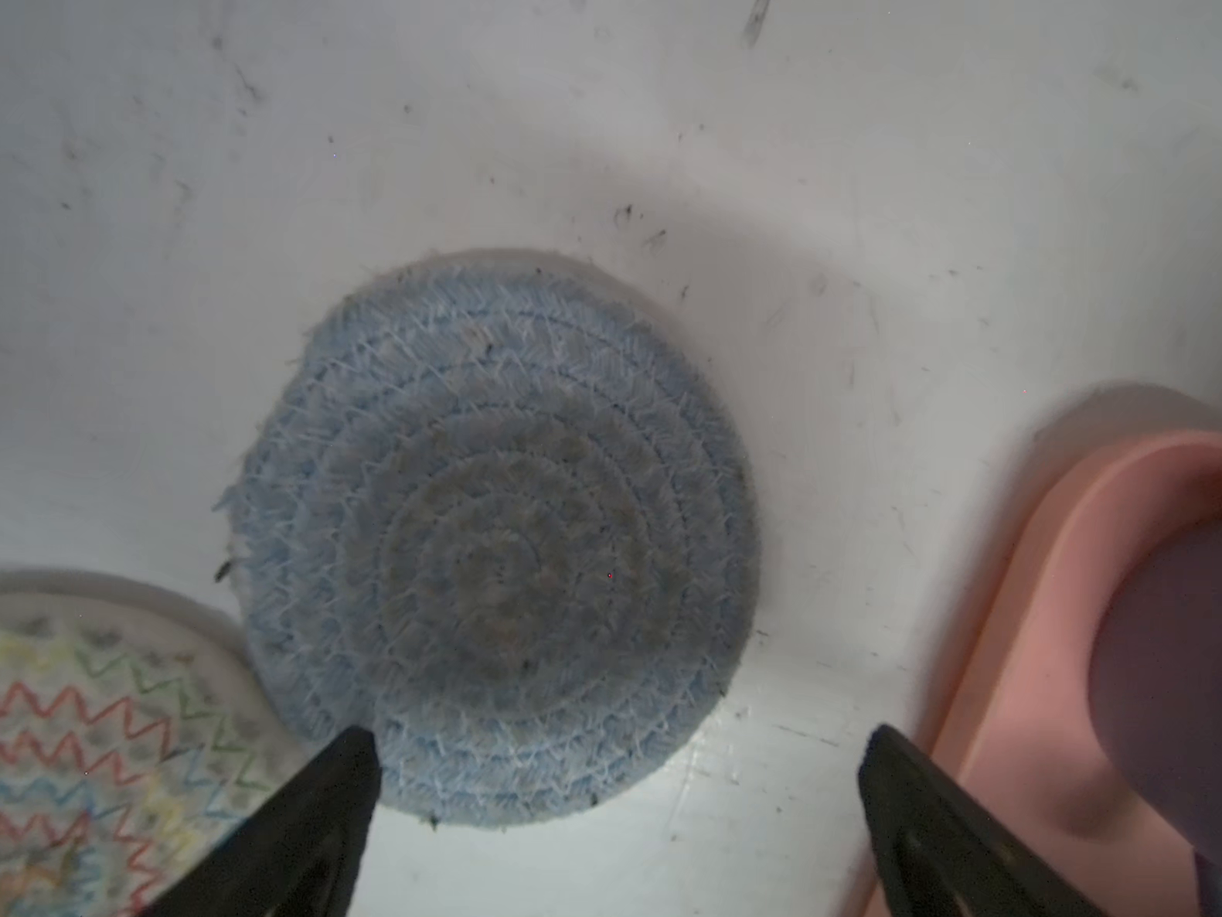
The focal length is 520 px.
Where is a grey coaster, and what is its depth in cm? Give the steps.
Pixel: (491, 510)
Endpoints: (428, 264), (560, 814)
Size in pixels = √((560 - 428)² + (814 - 264)²) = 566 px
Actual size ≈ 11.4 cm
Distance from the camera = focal length · actual size / size in pixels = 520 · 11.4 / 566 = 10.5 cm
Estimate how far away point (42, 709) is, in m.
0.100
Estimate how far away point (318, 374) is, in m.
0.098
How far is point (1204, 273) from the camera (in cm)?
12.1
